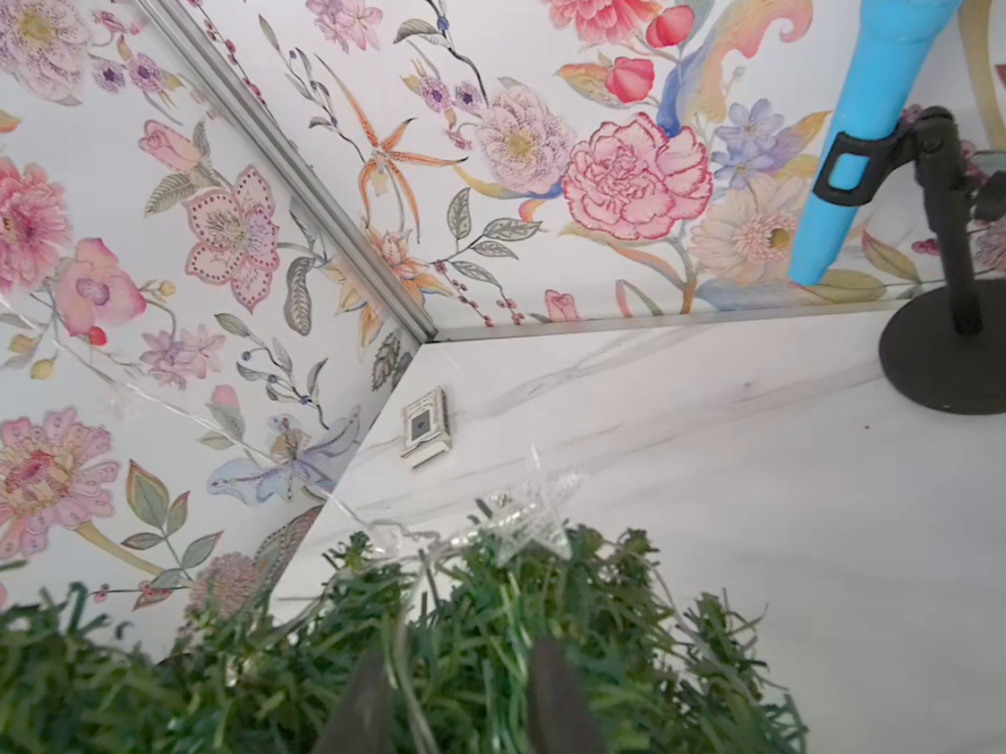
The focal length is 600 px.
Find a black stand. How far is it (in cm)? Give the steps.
Pixel: (984, 343)
Edges: (897, 128), (1005, 411)
Apparent span = sqrt((1005 - 897)^2 + (411 - 128)^2) = 303 px
True span: about 19.9 cm
Distance from the camera = focal length * true span / apparent span = 600 * 19.9 / 303 = 39.4 cm
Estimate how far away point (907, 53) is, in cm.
31.9
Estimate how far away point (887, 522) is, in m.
0.403
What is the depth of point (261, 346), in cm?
82.3
